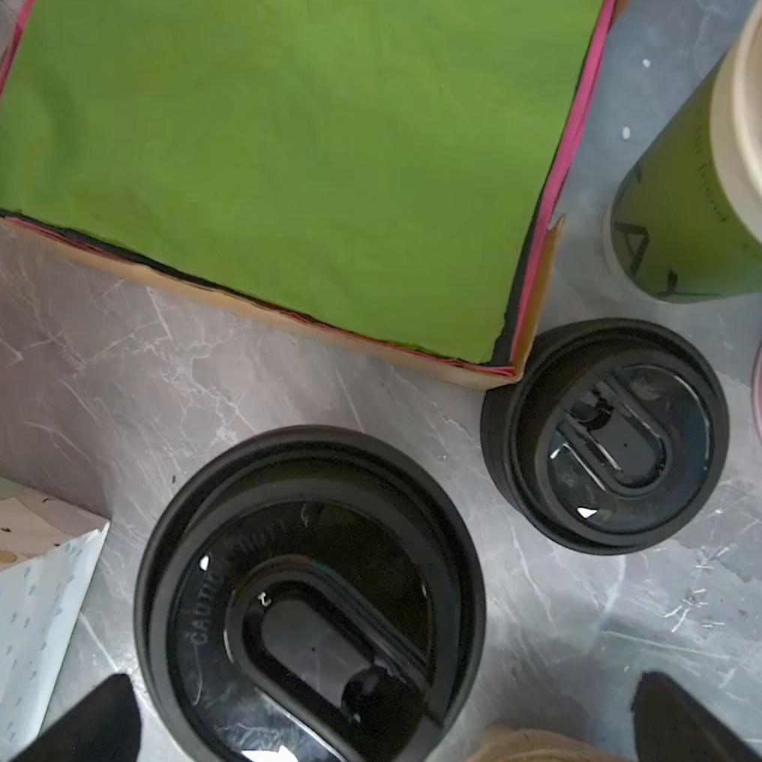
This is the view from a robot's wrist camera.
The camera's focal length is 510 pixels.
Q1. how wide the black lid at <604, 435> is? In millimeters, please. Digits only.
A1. 83

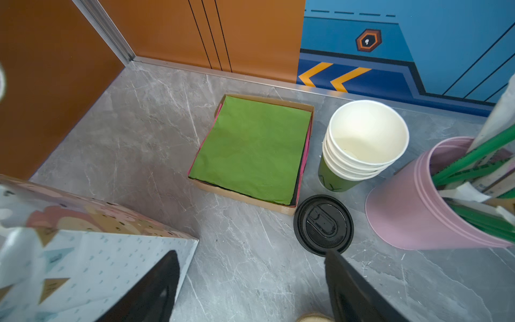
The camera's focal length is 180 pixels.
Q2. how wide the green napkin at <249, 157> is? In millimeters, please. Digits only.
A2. 201

